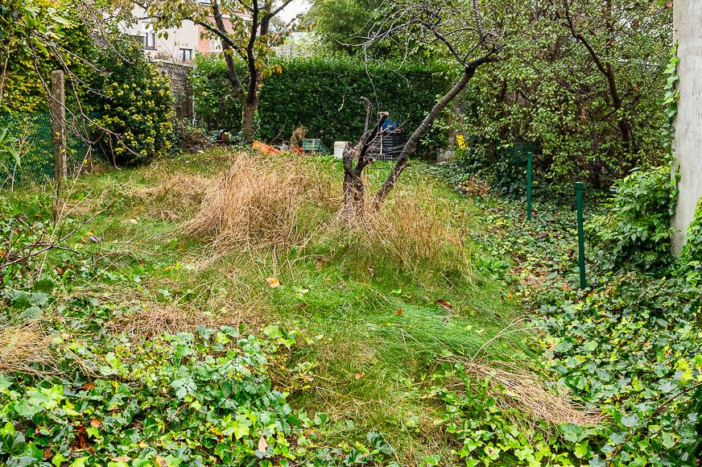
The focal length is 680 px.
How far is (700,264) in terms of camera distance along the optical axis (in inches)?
192

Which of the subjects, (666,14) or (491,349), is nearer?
(491,349)

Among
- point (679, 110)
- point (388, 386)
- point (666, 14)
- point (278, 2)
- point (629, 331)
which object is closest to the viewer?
point (388, 386)

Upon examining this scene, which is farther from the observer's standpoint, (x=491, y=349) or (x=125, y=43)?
(x=125, y=43)

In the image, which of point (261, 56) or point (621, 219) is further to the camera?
point (261, 56)

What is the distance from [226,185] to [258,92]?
6.74 m

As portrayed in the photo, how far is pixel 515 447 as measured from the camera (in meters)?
3.49

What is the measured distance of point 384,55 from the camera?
15.7 metres

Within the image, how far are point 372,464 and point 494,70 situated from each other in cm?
772

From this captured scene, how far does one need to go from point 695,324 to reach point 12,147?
15.7 feet

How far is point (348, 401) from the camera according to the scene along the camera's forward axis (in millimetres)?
3784

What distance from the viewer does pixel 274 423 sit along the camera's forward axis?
327cm

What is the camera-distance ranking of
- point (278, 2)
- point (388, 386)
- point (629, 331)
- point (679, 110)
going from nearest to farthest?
1. point (388, 386)
2. point (629, 331)
3. point (679, 110)
4. point (278, 2)

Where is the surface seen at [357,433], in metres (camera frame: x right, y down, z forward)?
(0.02, 0.93, 3.54)

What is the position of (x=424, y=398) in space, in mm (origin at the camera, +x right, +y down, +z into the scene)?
(383, 844, 3918)

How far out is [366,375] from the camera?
4010 millimetres

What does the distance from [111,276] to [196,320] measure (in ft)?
2.99

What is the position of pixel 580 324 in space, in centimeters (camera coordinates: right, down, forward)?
(162, 59, 512)

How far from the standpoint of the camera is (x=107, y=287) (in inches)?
181

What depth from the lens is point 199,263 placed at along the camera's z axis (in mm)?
5341

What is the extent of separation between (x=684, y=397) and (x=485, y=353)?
1.16 meters

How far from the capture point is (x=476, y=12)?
615cm

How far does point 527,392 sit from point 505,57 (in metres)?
6.15
